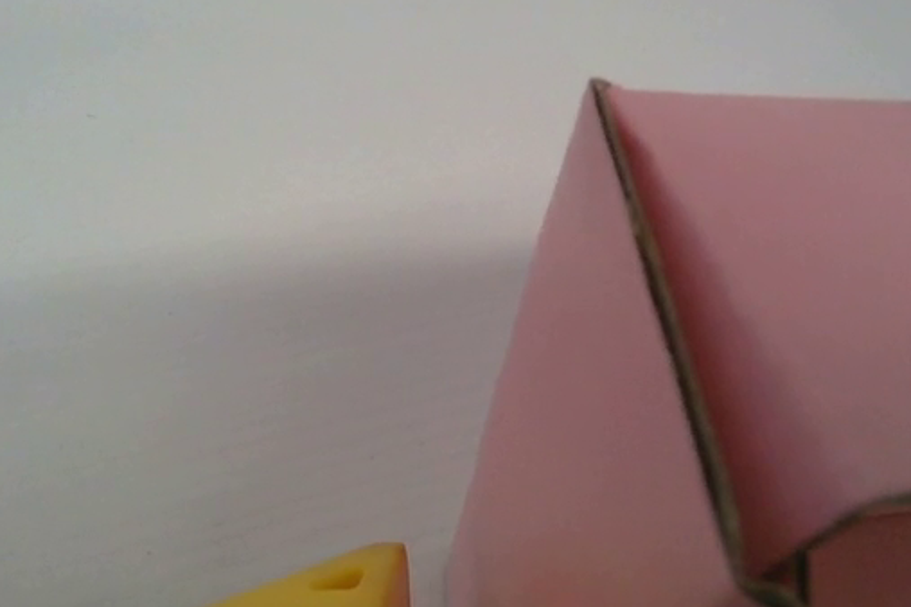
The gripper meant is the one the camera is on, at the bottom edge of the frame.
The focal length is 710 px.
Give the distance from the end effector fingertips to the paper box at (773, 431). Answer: 51 mm
